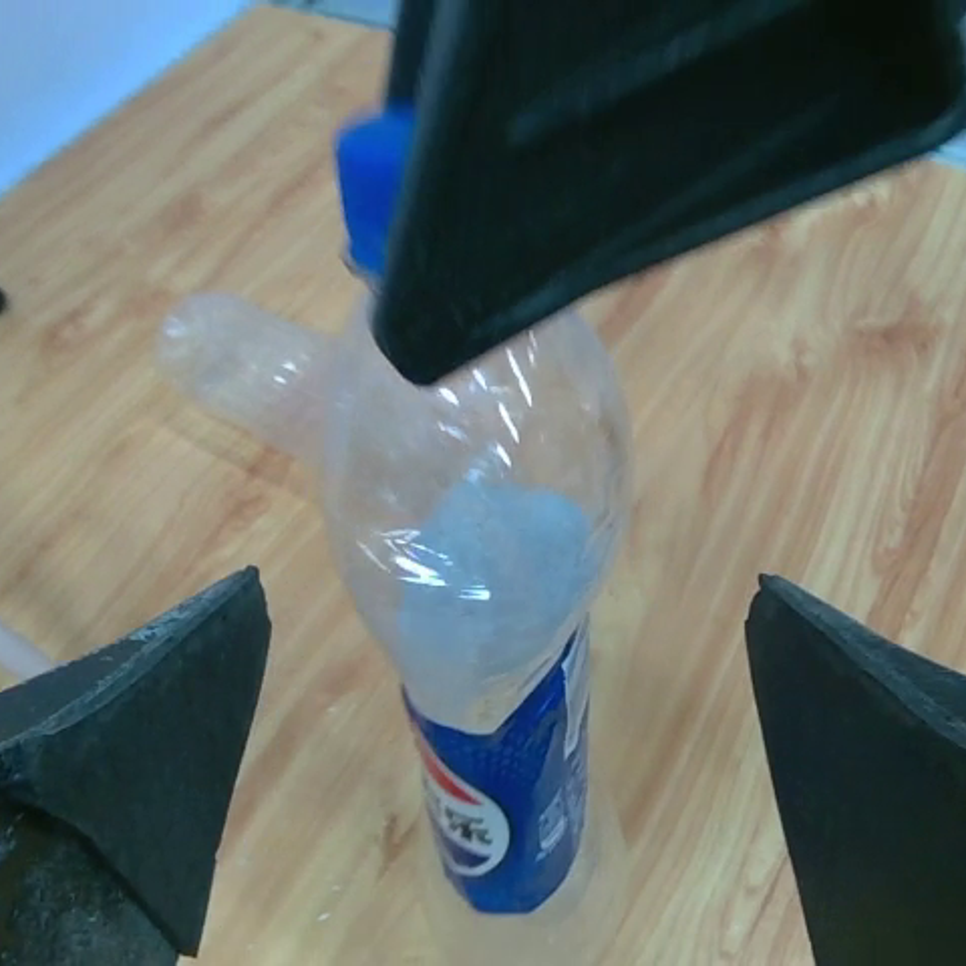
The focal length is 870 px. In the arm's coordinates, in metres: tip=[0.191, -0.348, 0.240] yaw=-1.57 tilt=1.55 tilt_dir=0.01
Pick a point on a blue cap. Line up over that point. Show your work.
Blue cap: pixel (373, 145)
Where the gripper would land: (508, 592)
Gap right in the picture ~ -0.013 m
Gap up in the picture ~ 0.037 m
Picture right, in the arm's axes = (cos(yaw), sin(yaw)) = (cos(-1.57), sin(-1.57)) = (0.001, -1.000)
Picture up, in the arm's axes = (-sin(yaw), cos(yaw)) = (1.000, 0.001)
Move = gap right * picture right + gap up * picture up = -0.013 * (0.001, -1.000) + 0.037 * (1.000, 0.001) = (0.037, 0.013) m
New position = tip + move = (0.191, -0.348) + (0.037, 0.013) = (0.228, -0.335) m
Length of the move = sqrt(0.037**2 + 0.013**2) = 0.039 m
Lined up before moving (within 0.02 m)? 0.039 >= 0.02, so no
